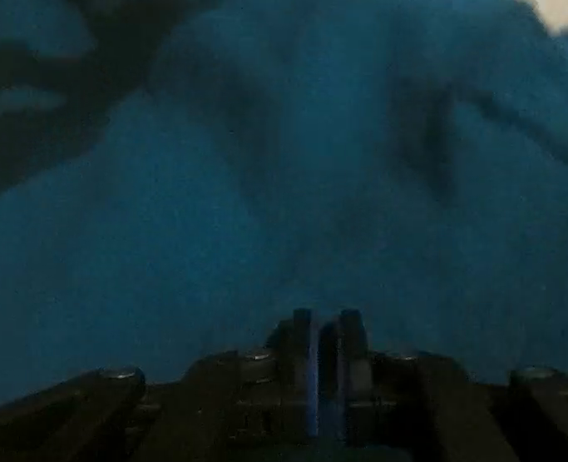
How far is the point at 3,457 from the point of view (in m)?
0.065

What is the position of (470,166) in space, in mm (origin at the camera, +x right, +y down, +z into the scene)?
(43, -15, 139)

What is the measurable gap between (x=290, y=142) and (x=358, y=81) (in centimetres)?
2.5

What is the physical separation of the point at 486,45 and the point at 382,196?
1.94 inches

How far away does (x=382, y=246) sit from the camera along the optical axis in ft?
0.458

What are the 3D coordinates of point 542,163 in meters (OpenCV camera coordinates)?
(0.059, -0.015, 0.133)

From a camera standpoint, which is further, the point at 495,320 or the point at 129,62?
the point at 129,62

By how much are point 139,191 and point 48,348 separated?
0.050 m

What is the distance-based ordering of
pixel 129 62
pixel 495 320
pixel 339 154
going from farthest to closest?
pixel 129 62 → pixel 339 154 → pixel 495 320

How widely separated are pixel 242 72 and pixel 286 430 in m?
0.107

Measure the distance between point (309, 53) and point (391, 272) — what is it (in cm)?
6.8

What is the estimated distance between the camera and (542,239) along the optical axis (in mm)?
126

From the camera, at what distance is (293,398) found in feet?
0.316

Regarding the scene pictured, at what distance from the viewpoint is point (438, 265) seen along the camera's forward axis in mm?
132

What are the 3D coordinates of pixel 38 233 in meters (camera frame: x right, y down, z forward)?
(-0.073, 0.001, 0.175)

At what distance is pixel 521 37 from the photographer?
14.8 centimetres

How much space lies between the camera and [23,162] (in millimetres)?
191

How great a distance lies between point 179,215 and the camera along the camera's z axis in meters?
0.162

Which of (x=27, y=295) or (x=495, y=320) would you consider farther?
(x=27, y=295)

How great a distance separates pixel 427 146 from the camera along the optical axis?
14.6 cm

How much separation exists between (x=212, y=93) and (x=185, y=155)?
0.020 meters

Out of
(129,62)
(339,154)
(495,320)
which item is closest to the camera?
(495,320)
